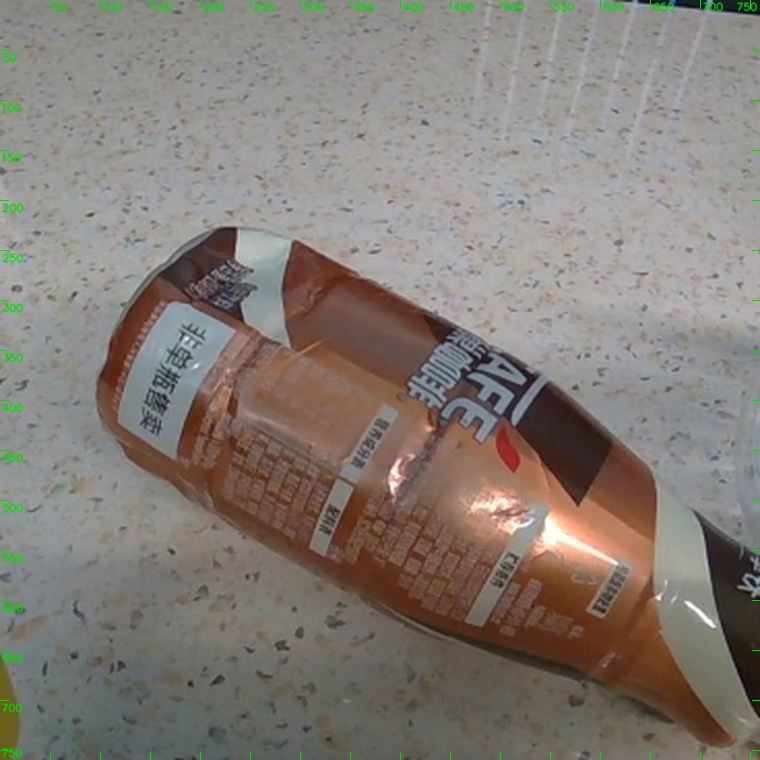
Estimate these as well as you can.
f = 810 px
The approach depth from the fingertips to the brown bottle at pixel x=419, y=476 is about 5 cm.
